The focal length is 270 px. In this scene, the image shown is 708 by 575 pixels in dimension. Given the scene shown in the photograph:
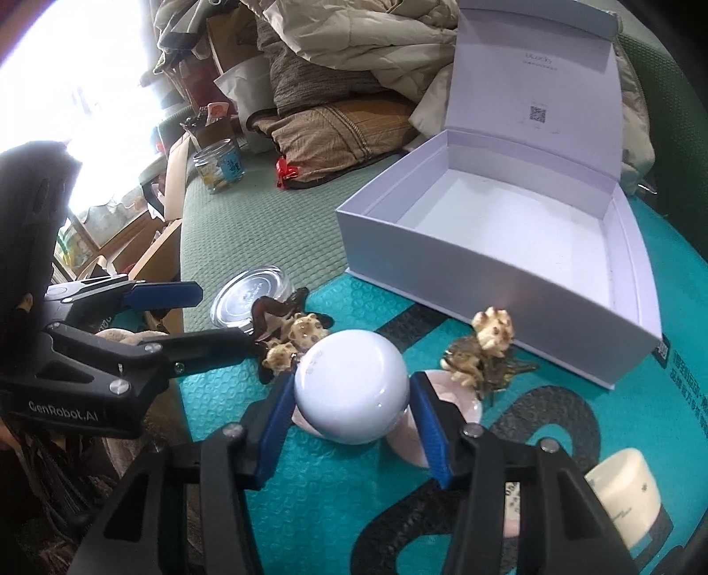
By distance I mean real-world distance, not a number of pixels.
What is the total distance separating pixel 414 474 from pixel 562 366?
0.369 feet

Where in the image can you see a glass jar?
(219, 166)

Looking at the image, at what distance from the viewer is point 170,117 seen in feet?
2.35

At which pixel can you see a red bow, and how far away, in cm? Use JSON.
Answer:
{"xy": [286, 170], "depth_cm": 34.2}

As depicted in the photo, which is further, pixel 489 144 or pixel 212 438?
pixel 489 144

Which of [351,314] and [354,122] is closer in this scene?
[351,314]

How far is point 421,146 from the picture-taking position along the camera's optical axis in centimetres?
23.0

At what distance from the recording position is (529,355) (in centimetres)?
14.6

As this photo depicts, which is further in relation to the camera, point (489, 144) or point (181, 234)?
point (181, 234)

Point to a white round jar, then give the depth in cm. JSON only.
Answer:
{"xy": [352, 392], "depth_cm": 9.7}

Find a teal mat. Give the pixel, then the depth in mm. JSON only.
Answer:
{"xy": [336, 500], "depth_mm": 118}

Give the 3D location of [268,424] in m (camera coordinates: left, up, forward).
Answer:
(0.027, -0.039, 0.081)

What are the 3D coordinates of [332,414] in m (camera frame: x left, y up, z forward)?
(0.007, -0.040, 0.094)

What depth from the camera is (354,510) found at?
11.3cm

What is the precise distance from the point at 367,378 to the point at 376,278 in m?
0.11

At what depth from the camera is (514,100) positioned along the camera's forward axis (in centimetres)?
20.0

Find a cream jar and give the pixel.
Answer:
(629,491)

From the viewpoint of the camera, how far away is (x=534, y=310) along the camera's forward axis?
0.12 m

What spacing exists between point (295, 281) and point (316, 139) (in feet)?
0.79

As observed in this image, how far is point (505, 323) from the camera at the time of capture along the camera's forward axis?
12.3cm

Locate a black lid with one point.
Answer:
[250, 297]

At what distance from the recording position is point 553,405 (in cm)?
12.3

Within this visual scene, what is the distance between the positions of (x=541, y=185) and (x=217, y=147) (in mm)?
511
